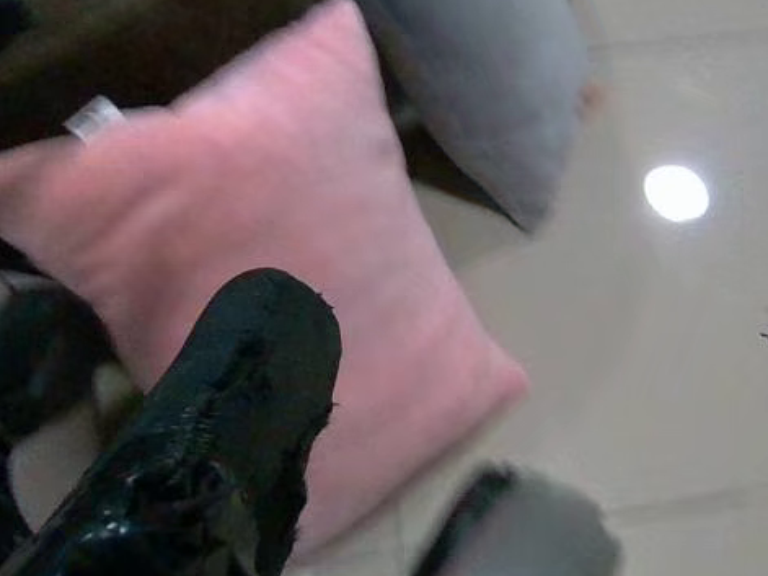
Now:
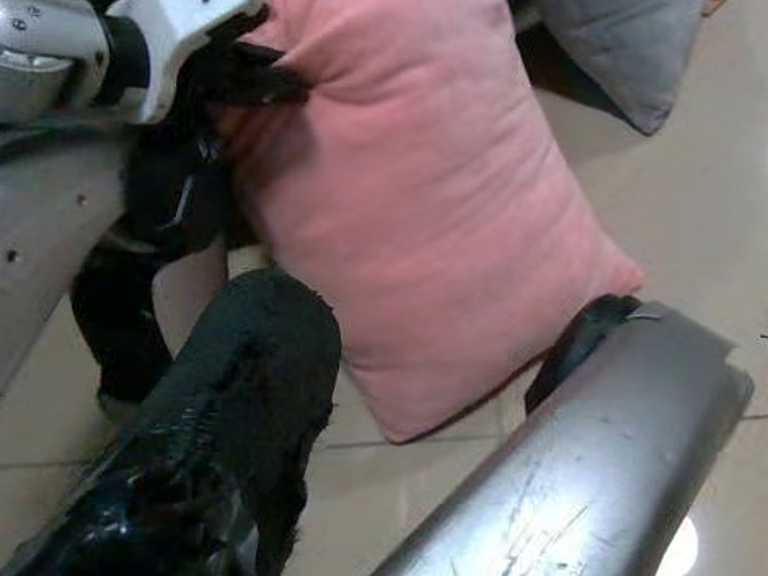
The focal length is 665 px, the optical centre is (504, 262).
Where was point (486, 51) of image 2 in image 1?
[378, 185]
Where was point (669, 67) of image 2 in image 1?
[547, 171]
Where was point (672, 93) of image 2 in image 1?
[551, 193]
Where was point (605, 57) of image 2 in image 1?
[487, 164]
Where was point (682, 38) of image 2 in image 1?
[558, 144]
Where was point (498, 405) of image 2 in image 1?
[393, 518]
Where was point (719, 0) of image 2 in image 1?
[590, 101]
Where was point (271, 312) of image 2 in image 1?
on the gripper
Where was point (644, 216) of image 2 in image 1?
[529, 314]
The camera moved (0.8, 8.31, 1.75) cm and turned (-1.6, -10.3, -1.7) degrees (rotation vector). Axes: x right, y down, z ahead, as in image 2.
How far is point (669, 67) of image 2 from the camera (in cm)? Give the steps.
Same point in image 1: (547, 171)
Lens distortion: small
Corrected for the turn = (547, 171) rotated by (1.6, 10.3, 1.7) degrees = (673, 152)
Disparity in y = 152 − 67 = 85 px
Pixels from centre = 152 − 262 = -110 px
Depth = (focal length × move down − pixels from centre × move ahead) ÷ disparity = (665 × 8.31 − (-110) × 1.75) ÷ 85 = (5526.15 − (-192.5)) ÷ 85 = 5718.65 ÷ 85 = 67.3 cm
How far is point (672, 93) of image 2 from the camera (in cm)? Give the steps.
Same point in image 1: (551, 193)
Lens distortion: small
Corrected for the turn = (551, 193) rotated by (1.6, 10.3, 1.7) degrees = (677, 175)
Disparity in y = 175 − 93 = 82 px
Pixels from centre = 175 − 262 = -87 px
Depth = (focal length × move down − pixels from centre × move ahead) ÷ disparity = (665 × 8.31 − (-87) × 1.75) ÷ 82 = (5526.15 − (-152.25)) ÷ 82 = 5678.4 ÷ 82 = 69.2 cm
